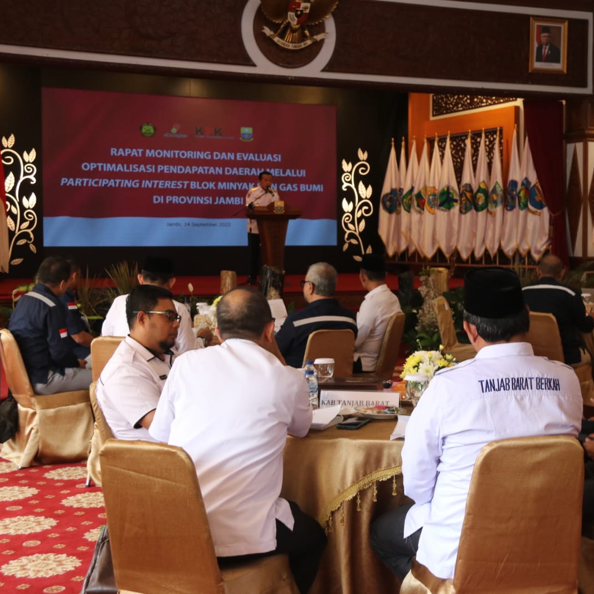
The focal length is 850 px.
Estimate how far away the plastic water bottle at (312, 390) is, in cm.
356.1
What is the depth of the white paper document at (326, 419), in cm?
325.0
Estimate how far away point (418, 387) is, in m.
3.463
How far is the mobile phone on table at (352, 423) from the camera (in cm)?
319.5
